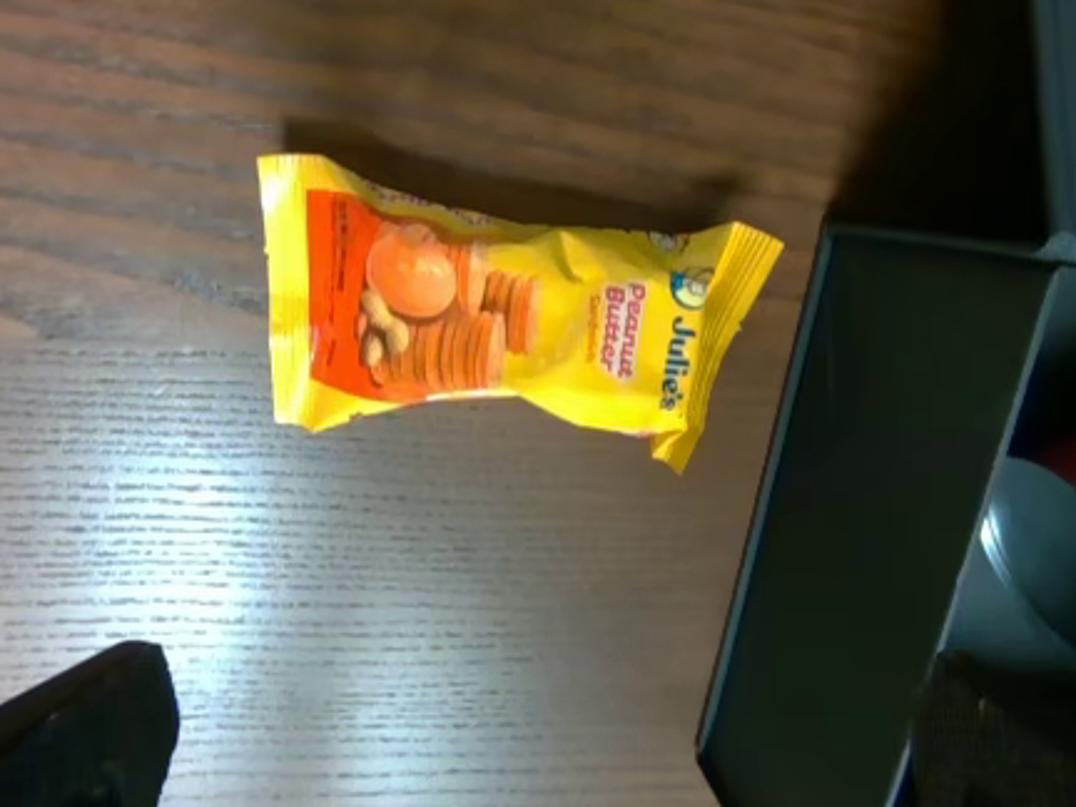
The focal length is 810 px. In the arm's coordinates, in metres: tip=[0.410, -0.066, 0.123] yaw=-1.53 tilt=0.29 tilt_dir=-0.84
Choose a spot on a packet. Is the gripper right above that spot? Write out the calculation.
Packet: at (494, 315)
Where the gripper would land: (422, 396)
Offset right in the image ~ 0.014 m
Offset up in the image ~ 0.027 m
Image right, in the arm's axes = (cos(yaw), sin(yaw)) = (cos(-1.53), sin(-1.53)) = (0.041, -0.999)
Image up, in the arm's axes = (-sin(yaw), cos(yaw)) = (0.999, 0.041)
Move = offset right * image right + offset up * image up = 0.014 * (0.041, -0.999) + 0.027 * (0.999, 0.041) = (0.028, -0.013) m
Goal = tip + move = (0.410, -0.066) + (0.028, -0.013) = (0.438, -0.079) m
Distance to move = sqrt(0.028**2 + (-0.013)**2) = 0.031 m
Lined up (within 0.02 m)? 0.031 >= 0.02, so no
